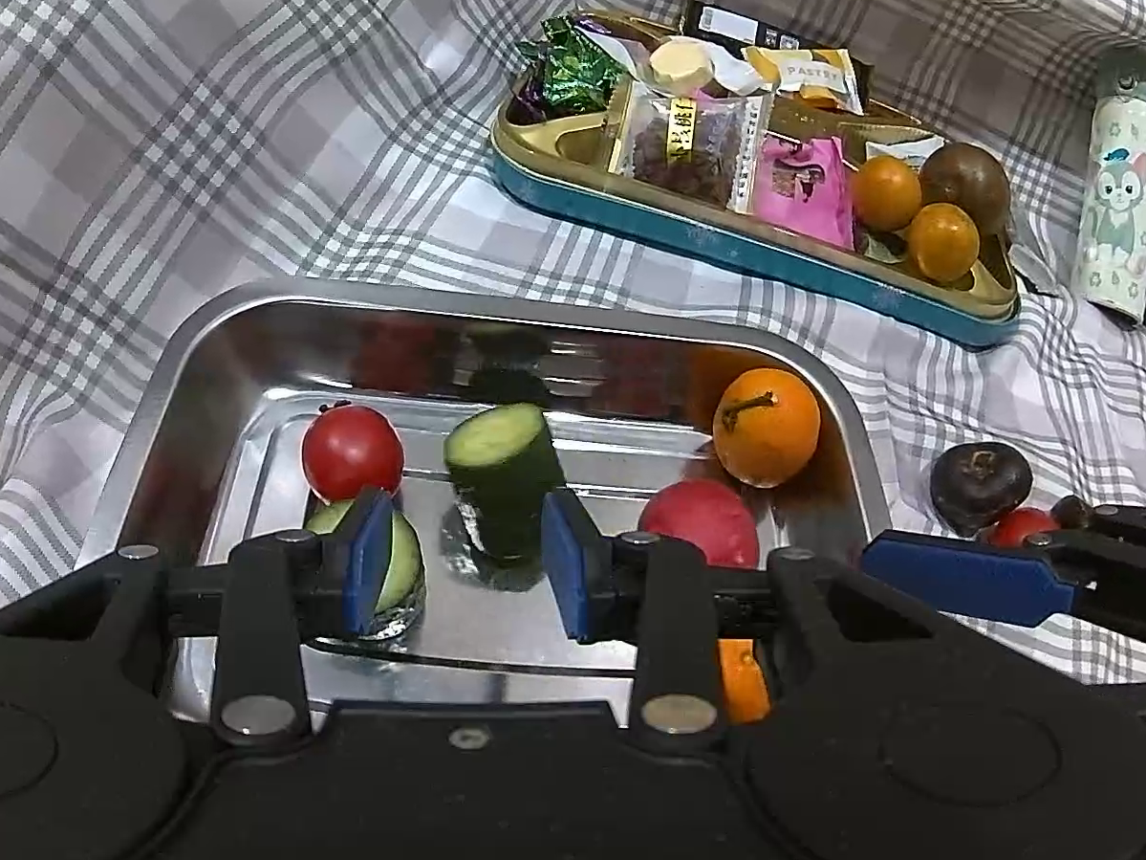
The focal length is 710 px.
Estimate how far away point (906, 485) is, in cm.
25.1
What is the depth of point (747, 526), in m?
0.203
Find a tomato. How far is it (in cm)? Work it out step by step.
Location: (350, 450)
Opposite edges: (302, 456), (401, 444)
Size in pixels = √((401 − 302)² + (456 − 444)²) = 100 px
True size ≈ 3.2 cm
Distance = focal length × true size / size in pixels = 710 × 3.2 / 100 = 22.7 cm
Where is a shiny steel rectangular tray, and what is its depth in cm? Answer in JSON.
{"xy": [206, 472], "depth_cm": 23.3}
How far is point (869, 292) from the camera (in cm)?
30.8
